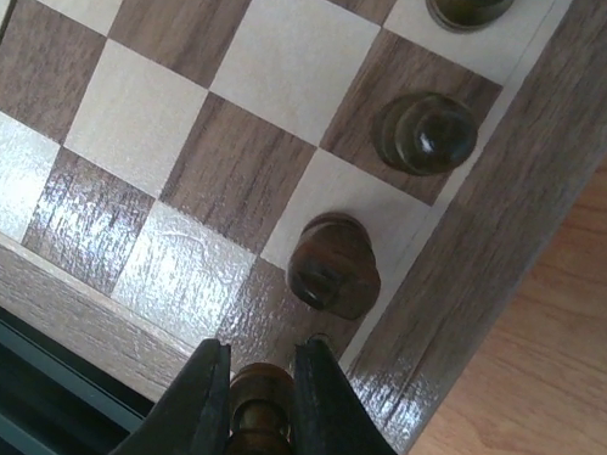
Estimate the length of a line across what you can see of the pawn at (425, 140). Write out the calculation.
Real size ≈ 1.3 cm
Endpoints: (425, 93), (425, 174)
Size in the image = 174 - 93 = 81 px
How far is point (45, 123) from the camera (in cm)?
12.6
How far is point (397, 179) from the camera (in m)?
0.11
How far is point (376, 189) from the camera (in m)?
0.11
